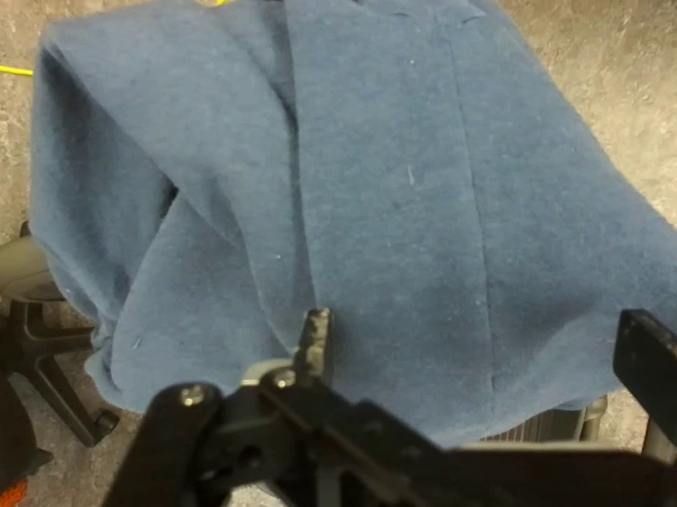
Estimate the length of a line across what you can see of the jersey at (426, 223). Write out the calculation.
True size ≈ 23.5 cm
Edges: (31, 223), (669, 223)
Size in pixels = 669 - 31 = 638 px
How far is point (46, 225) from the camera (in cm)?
21.1
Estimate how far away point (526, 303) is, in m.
0.166
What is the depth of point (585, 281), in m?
0.162
